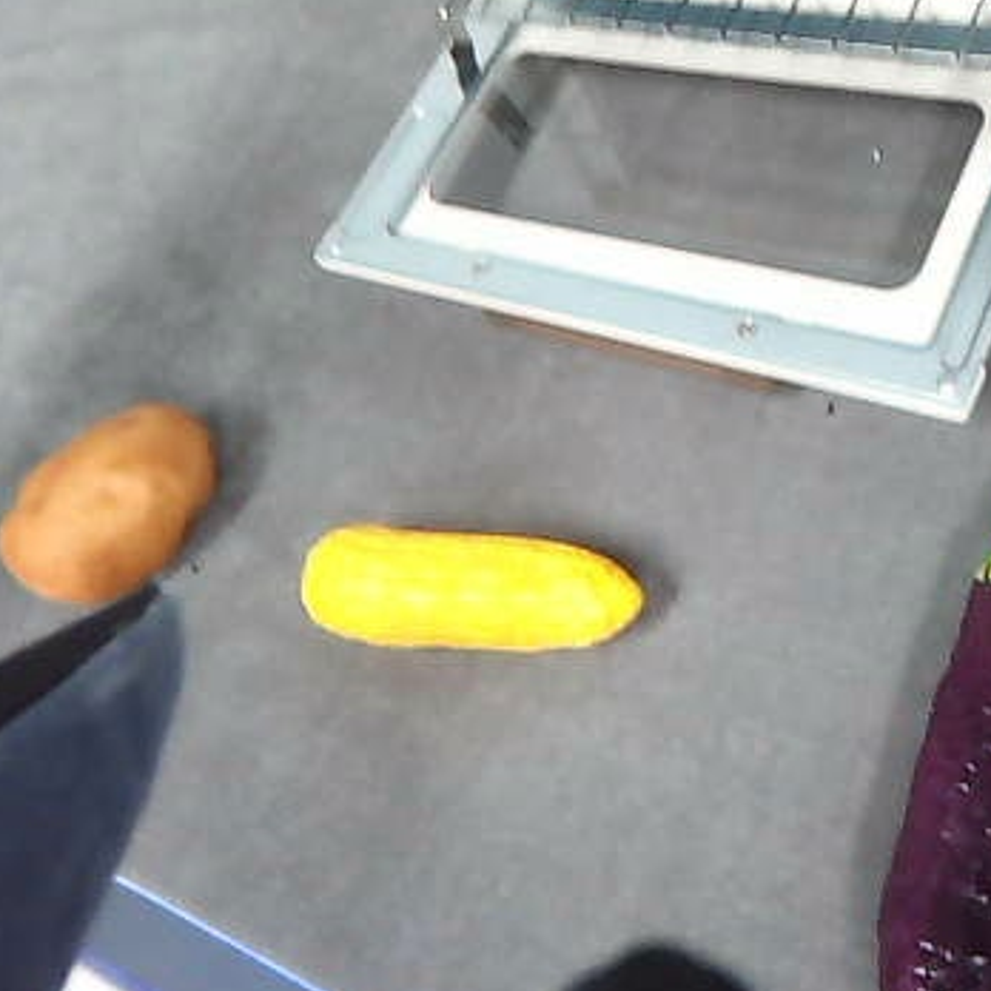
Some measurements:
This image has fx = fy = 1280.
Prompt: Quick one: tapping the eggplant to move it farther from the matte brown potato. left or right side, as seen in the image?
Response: left

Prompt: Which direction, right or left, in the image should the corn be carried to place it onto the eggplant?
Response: right

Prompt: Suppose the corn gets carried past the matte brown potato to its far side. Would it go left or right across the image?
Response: left

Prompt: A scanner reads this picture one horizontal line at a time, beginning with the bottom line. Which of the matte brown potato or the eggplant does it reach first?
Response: the eggplant

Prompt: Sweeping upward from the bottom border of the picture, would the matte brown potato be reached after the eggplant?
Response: yes

